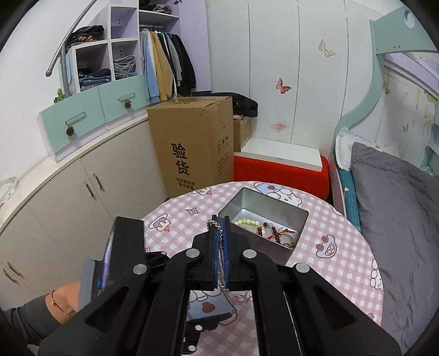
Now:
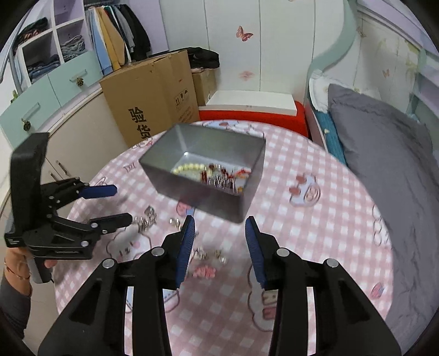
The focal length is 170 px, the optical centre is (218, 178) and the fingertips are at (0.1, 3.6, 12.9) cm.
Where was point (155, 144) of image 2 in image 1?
[229, 203]
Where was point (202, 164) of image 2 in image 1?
[257, 221]
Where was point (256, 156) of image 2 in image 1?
[301, 224]
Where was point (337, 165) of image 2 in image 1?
[351, 228]
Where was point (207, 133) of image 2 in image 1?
[263, 198]
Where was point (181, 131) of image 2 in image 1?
[246, 195]
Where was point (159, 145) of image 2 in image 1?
[230, 204]
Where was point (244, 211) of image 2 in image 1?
[288, 260]
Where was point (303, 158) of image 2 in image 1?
[328, 222]
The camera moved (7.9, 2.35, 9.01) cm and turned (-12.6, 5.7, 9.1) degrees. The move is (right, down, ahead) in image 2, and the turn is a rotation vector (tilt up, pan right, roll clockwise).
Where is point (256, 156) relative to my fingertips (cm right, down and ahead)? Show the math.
Same point in image 1: (301, 224)
Lens distortion: too large to triangulate
Depth ~ 23.2 cm
Right of the camera = (x - centre x) * depth / focal length = (256 - 218) * 23.2 / 170 = 5.2 cm
Down from the camera = (y - centre y) * depth / focal length = (156 - 178) * 23.2 / 170 = -3.0 cm
From the fingertips = (right, down, depth) - fingertips = (5.2, -3.0, 23.2) - (0.1, 3.6, 12.9) = (5.1, -6.6, 10.3) cm
Between the fingers? no
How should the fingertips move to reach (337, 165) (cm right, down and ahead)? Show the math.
Same point in image 1: (351, 228)
Lens distortion: too large to triangulate
Depth ~ 24.9 cm
Right of the camera ~ 21.3 cm
Down from the camera ~ -2.3 cm
From the fingertips = (right, down, depth) - fingertips = (21.3, -2.3, 24.9) - (0.1, 3.6, 12.9) = (21.2, -5.9, 12.0) cm
Between the fingers? no
